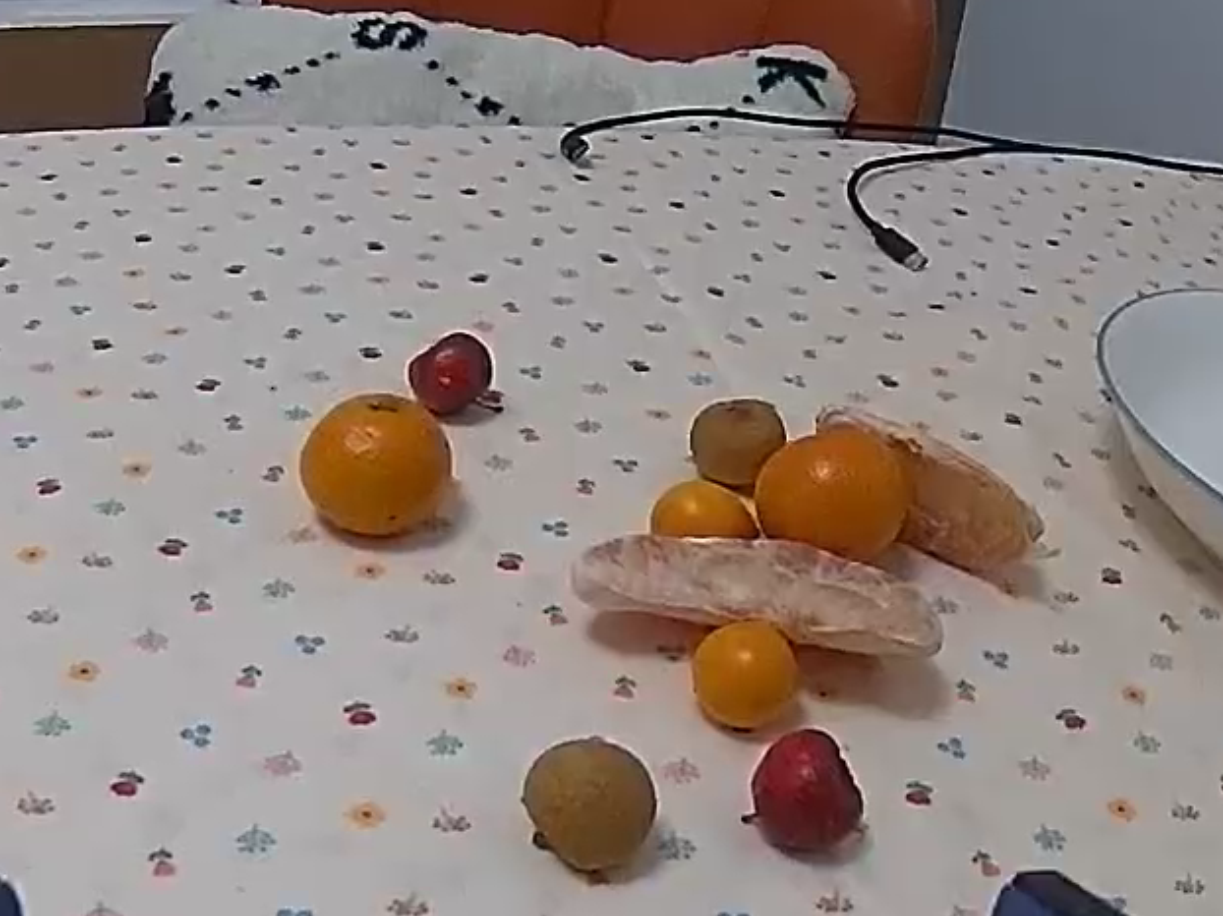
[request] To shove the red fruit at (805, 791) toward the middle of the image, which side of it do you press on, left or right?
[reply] right
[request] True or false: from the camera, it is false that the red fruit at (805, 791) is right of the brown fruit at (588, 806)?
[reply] false
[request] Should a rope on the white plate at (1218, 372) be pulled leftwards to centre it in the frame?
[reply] yes
